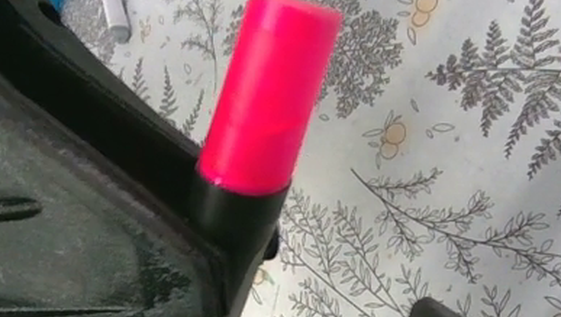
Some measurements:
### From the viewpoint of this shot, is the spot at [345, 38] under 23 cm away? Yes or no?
no

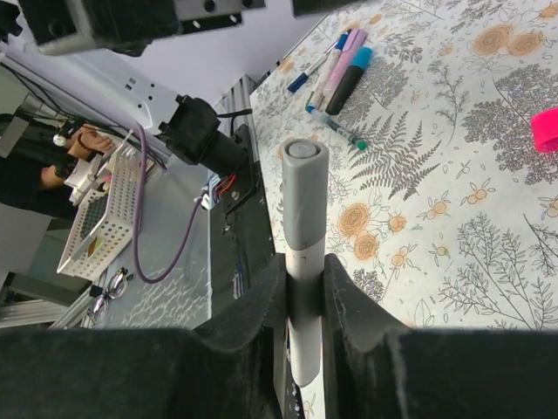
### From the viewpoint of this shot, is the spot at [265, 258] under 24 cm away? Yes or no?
no

